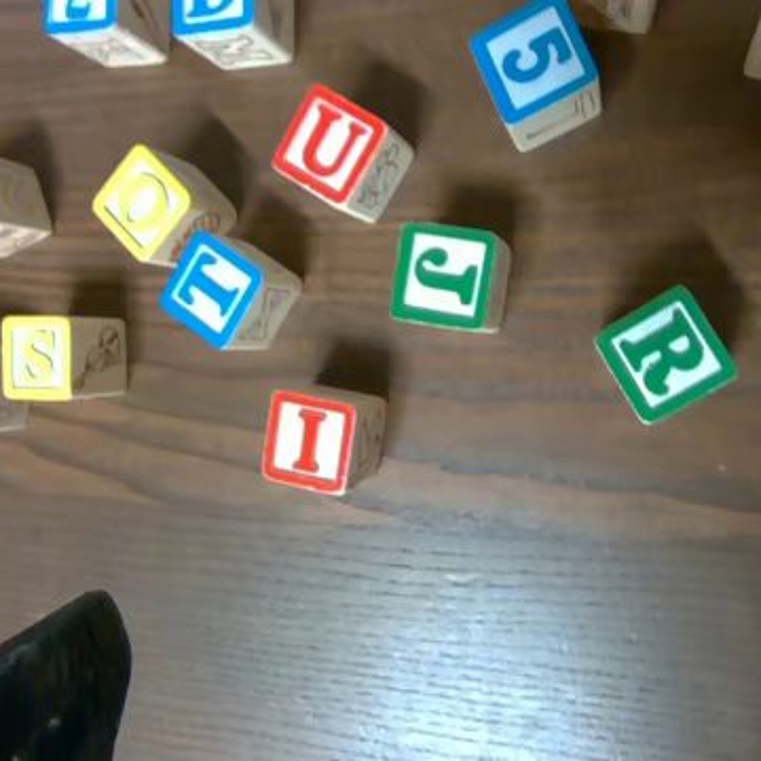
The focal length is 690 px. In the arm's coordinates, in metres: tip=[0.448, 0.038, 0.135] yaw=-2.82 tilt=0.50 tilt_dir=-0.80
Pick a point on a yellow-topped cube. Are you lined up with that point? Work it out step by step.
Yellow-topped cube: at (157, 201)
Spot straight below the gripper: (548, 487)
Gap right in the image ≈ -0.128 m
Gap up in the image ≈ 0.096 m
Image right, in the arm's axes = (cos(yaw), sin(yaw)) = (cos(-2.82), sin(-2.82)) = (-0.949, -0.316)
Image up, in the arm's axes = (-sin(yaw), cos(yaw)) = (0.316, -0.949)
Move = gap right × image right + gap up × image up = -0.128 × (-0.949, -0.316) + 0.096 × (0.316, -0.949) = (0.152, -0.051) m
Goal = tip + move = (0.448, 0.038) + (0.152, -0.051) = (0.600, -0.013) m
Length of the move = √(0.152² + (-0.051)²) = 0.160 m
Lined up (within 0.02 m)? 0.160 ≥ 0.02, so no
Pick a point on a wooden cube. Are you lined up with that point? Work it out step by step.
Wooden cube: at (345, 157)
Spot straight below the gripper: (548, 487)
Gap right in the image ≈ -0.060 m
Gap up in the image ≈ 0.105 m
Image right, in the arm's axes = (cos(yaw), sin(yaw)) = (cos(-2.82), sin(-2.82)) = (-0.949, -0.316)
Image up, in the arm's axes = (-sin(yaw), cos(yaw)) = (0.316, -0.949)
Move = gap right × image right + gap up × image up = -0.060 × (-0.949, -0.316) + 0.105 × (0.316, -0.949) = (0.090, -0.081) m
Goal = tip + move = (0.448, 0.038) + (0.090, -0.081) = (0.538, -0.043) m
Length of the move = √(0.090² + (-0.081)²) = 0.121 m
Lined up (within 0.02 m)? 0.121 ≥ 0.02, so no
